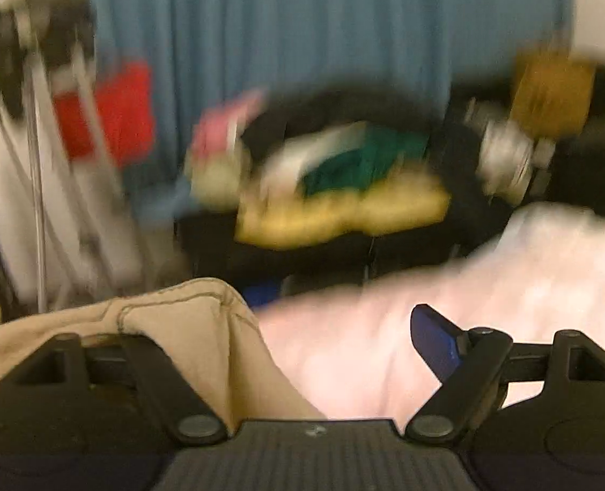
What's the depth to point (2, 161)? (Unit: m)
The depth is 1.146 metres.
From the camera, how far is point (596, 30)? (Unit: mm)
1091 millimetres, roughly.
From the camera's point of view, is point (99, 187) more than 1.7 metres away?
Nope
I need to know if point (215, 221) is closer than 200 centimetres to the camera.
Yep
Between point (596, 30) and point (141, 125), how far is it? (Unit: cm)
Close to 166.8 centimetres.
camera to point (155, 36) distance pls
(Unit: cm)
Close to 100.8 centimetres.
